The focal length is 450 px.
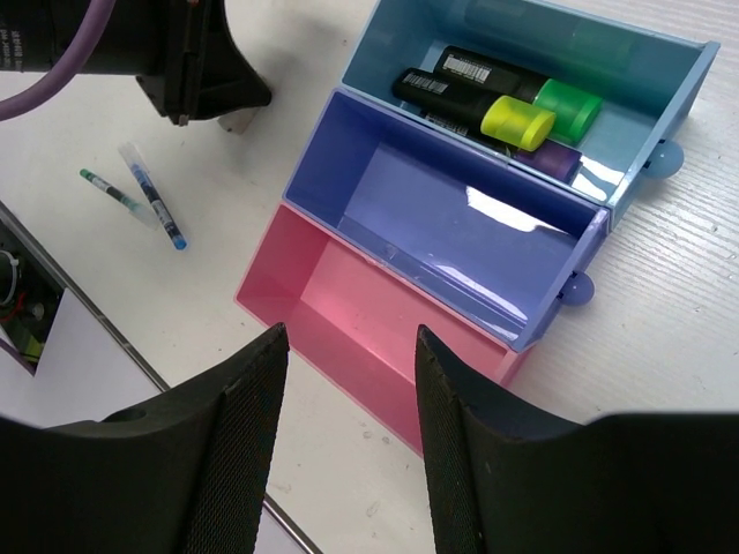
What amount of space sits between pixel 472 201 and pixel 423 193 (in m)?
0.035

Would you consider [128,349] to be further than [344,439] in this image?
Yes

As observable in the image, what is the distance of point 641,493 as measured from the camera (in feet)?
0.105

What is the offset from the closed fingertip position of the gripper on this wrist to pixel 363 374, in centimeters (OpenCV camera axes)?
(0.2, 4.1, 13.9)

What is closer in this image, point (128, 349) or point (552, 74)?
point (552, 74)

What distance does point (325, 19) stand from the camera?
35.7 centimetres

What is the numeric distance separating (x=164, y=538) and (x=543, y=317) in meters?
0.182

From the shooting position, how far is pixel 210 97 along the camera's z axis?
32.8cm

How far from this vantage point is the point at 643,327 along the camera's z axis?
0.247m

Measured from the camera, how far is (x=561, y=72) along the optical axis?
0.847ft

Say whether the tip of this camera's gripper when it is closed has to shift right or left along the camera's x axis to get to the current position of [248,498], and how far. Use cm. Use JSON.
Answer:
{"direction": "left", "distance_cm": 2.1}

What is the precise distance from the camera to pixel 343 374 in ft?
0.904

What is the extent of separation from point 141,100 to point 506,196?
396 millimetres

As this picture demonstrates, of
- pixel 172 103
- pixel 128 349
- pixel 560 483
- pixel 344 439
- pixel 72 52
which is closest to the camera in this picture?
pixel 560 483

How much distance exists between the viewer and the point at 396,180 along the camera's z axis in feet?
1.041

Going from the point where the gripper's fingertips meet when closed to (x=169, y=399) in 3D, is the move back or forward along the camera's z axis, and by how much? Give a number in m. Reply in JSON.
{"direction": "back", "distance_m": 0.064}

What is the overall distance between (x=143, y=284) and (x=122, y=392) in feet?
0.371

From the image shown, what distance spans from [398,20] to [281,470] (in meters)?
0.333

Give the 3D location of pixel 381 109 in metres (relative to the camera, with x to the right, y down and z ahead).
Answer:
(0.007, -0.096, 0.249)

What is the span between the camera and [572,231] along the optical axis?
260 mm

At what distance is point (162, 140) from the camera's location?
446 mm

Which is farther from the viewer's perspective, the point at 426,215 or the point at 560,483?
the point at 426,215

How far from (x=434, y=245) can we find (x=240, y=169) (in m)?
0.195

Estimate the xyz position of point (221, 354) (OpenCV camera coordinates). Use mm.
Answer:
(-131, 62, 397)

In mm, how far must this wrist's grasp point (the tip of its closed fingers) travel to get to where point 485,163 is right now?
130

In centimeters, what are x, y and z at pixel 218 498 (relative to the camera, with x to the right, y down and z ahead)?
(-2.7, 3.8, 8.1)

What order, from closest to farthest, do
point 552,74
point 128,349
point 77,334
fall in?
1. point 552,74
2. point 128,349
3. point 77,334
